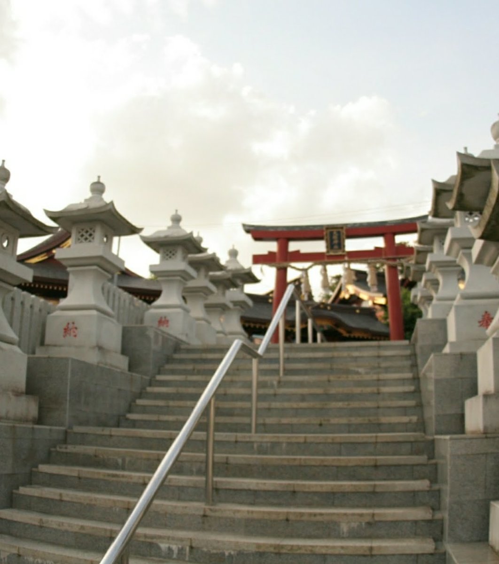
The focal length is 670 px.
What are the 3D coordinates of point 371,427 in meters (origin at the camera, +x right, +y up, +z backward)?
(1.16, -1.37, -6.30)

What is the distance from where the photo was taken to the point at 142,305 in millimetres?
10945

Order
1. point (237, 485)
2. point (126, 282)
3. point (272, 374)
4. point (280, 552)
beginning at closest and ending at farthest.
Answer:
point (280, 552) → point (237, 485) → point (272, 374) → point (126, 282)

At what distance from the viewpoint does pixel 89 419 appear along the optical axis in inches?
271

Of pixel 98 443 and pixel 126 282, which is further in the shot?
pixel 126 282

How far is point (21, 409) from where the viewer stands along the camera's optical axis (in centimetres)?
631

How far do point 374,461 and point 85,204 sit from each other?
4881 mm

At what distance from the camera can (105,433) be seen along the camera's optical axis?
6488mm

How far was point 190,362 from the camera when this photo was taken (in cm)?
907

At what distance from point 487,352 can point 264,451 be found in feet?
6.89

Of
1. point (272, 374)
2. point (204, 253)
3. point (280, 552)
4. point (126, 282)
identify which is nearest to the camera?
point (280, 552)

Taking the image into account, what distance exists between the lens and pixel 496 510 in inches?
154

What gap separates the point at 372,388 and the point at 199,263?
18.7 feet

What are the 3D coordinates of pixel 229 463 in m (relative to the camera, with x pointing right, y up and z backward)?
(-0.16, -1.49, -5.48)

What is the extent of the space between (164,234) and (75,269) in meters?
2.84

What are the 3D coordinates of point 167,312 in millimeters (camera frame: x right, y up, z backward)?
(-1313, -496, -10742)

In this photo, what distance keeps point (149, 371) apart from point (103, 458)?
248 centimetres

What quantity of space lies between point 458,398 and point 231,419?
228cm

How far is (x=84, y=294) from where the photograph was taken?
26.6 ft

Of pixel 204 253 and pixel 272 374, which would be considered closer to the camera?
pixel 272 374

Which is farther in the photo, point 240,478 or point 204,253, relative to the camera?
point 204,253

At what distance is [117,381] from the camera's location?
7.42 metres

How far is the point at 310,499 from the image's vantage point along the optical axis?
4.90 m
